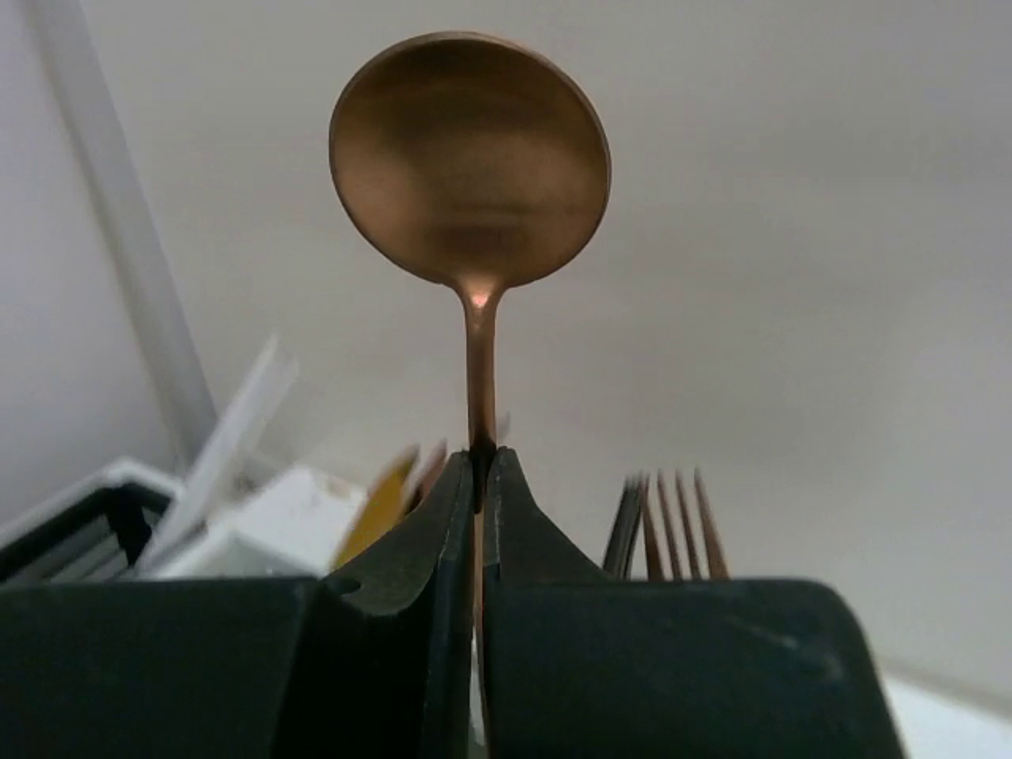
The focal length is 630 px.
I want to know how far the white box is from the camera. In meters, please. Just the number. 0.487
